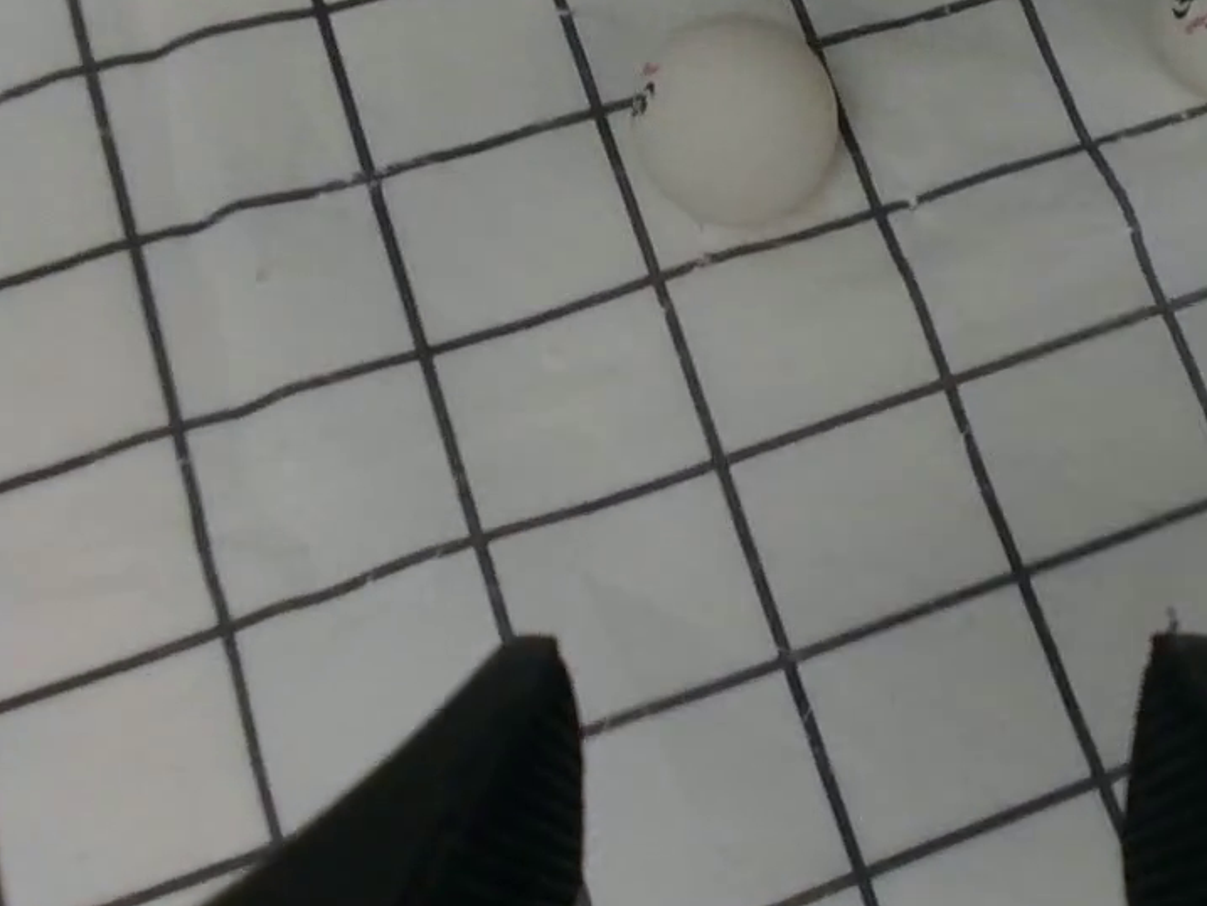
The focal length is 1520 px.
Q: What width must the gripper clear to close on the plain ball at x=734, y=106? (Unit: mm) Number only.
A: 38
